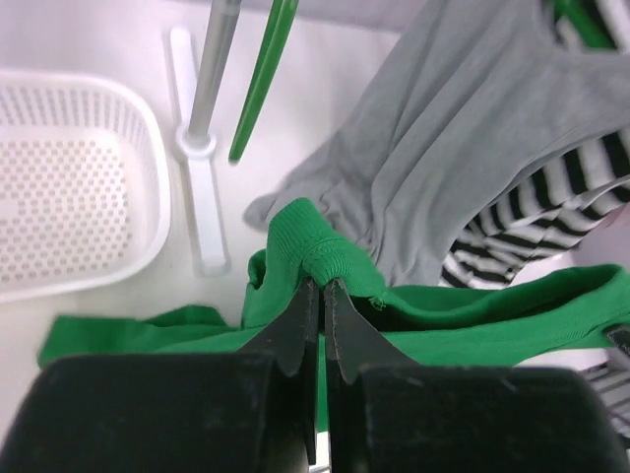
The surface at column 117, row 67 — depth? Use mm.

533 millimeters

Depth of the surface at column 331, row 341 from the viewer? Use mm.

85 millimeters

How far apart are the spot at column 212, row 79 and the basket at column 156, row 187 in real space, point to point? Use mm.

138 millimeters

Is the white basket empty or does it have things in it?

The part of the white basket in view is empty.

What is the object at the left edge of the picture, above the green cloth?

A white plastic basket

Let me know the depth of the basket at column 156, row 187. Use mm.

437 millimeters

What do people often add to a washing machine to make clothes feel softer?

Fabric softener

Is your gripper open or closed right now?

Your gripper is closed, or very nearly so.

